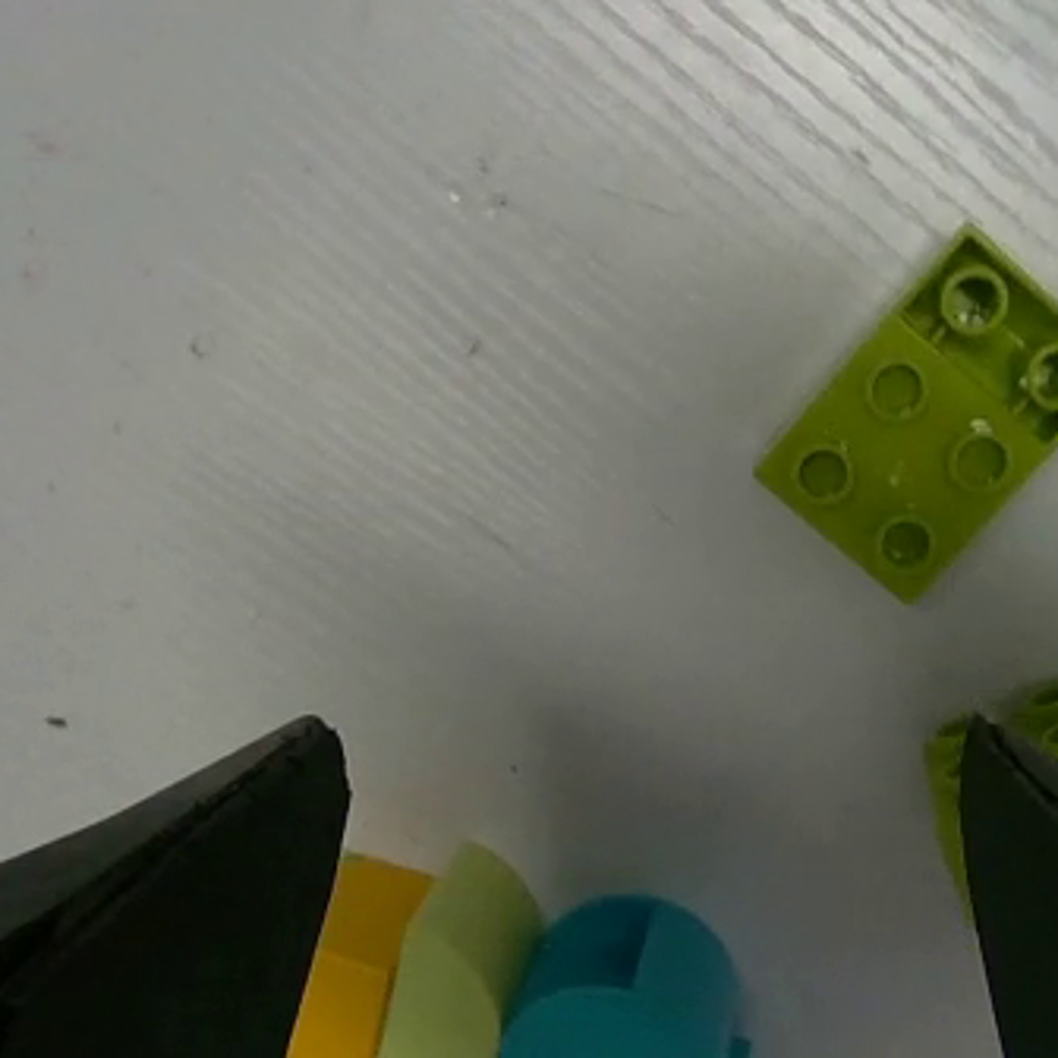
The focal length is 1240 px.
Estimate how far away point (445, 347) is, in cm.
20.3
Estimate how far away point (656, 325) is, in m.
0.20
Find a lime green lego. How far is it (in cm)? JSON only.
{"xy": [977, 373], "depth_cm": 18.2}
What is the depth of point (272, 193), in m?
0.20
